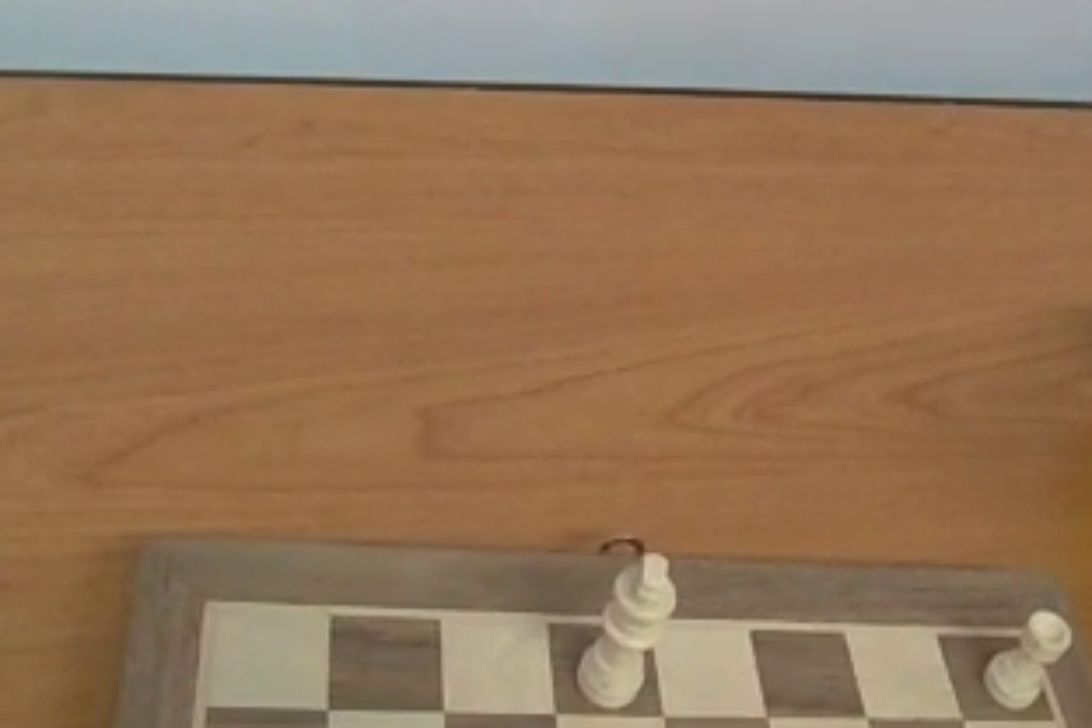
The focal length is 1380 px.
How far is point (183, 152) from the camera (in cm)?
53.8
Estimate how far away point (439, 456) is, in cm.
45.9
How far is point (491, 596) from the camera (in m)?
0.40
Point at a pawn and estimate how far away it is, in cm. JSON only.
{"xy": [1020, 673], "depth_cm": 40.6}
